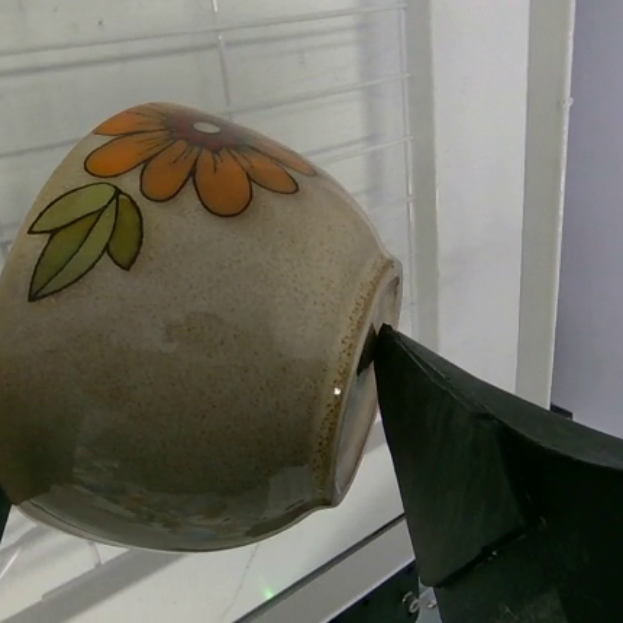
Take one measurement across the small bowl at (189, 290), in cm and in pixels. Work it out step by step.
Actual size ~ 9.1 cm
Opposite edges: (137, 545), (242, 126)
Apparent size = sqrt((242 - 137)**2 + (545 - 126)**2) = 432 px
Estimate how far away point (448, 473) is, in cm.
10.0
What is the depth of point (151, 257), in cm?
10.4
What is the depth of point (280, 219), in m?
0.11
